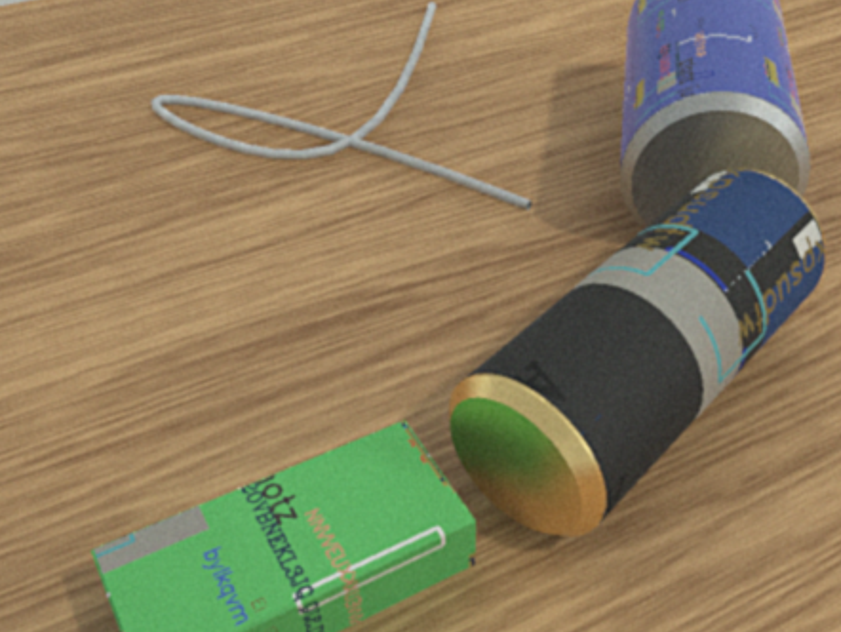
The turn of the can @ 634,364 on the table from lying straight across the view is 47°.
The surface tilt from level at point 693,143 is 90°.
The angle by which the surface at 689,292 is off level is 22°.
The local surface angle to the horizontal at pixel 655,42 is 47°.
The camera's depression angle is 42°.
